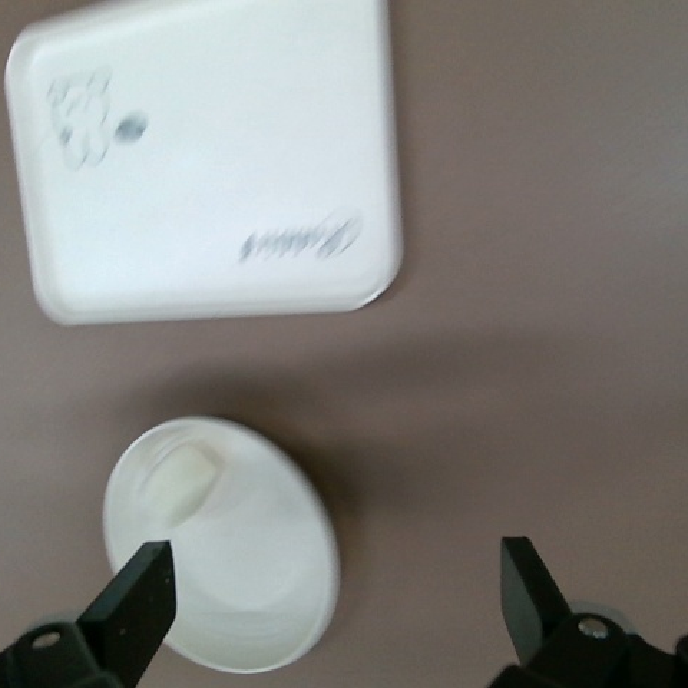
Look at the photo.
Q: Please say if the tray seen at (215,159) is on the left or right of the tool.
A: left
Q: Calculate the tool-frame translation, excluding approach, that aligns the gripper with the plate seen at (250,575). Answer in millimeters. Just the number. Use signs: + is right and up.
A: (-79, -136)
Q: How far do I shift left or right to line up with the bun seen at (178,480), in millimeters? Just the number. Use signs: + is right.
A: -132
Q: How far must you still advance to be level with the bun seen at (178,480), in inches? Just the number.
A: 9.4
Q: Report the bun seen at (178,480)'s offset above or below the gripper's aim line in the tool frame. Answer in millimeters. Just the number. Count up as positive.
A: -67
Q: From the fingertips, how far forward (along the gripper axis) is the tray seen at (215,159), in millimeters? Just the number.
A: 231
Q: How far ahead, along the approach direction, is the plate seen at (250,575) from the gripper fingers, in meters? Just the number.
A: 0.229
